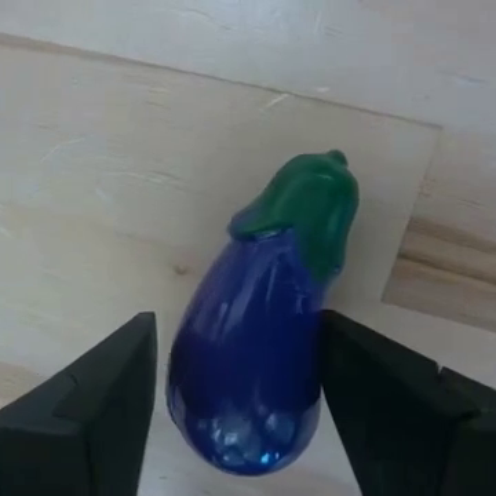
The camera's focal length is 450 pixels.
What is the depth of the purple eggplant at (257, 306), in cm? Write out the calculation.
Real span ~ 2.7 cm
Edges: (193, 295), (318, 317)
Span in the image = sqrt((318 - 193)**2 + (317 - 295)**2) = 127 px
Depth = focal length * real span / span in the image = 450 * 2.7 / 127 = 9.6 cm
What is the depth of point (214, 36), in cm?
10.6
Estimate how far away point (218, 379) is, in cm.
9.2
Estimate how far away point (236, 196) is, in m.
0.114
